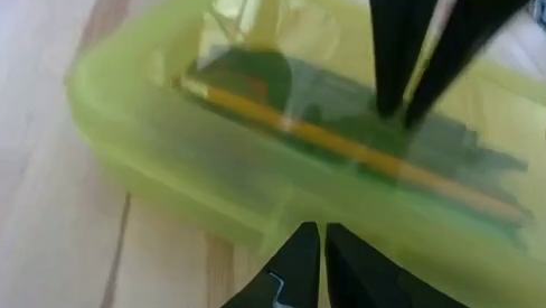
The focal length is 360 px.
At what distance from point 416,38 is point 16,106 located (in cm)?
18.0

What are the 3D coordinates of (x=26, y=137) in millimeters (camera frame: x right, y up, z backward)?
(-110, 7, -167)

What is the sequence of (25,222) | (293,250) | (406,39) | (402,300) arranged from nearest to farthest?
1. (402,300)
2. (293,250)
3. (406,39)
4. (25,222)

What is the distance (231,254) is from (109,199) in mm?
55

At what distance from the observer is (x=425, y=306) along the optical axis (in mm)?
57

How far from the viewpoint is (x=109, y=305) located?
0.129m

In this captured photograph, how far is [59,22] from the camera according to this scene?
225 mm

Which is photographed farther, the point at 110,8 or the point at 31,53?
the point at 110,8

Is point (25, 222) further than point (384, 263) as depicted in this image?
Yes

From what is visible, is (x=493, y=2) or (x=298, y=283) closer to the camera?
(x=298, y=283)

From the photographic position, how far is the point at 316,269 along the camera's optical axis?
0.243ft

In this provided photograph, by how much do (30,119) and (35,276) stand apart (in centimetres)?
7.9

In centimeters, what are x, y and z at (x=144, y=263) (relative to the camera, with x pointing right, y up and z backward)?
(-4.9, -4.2, -13.8)

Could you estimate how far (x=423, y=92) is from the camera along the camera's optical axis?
0.127 meters

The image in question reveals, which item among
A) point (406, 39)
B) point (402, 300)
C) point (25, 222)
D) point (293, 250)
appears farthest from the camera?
point (25, 222)

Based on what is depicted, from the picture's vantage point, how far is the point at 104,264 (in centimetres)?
13.6

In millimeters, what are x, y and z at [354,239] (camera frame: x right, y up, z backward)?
(21, -22, -90)

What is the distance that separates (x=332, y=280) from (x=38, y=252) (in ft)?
0.370

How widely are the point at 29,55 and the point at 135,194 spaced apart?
0.367 feet

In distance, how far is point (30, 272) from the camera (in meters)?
0.131

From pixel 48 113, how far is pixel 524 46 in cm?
39.4

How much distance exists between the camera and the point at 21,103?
180mm

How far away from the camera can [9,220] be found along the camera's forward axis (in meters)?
0.142
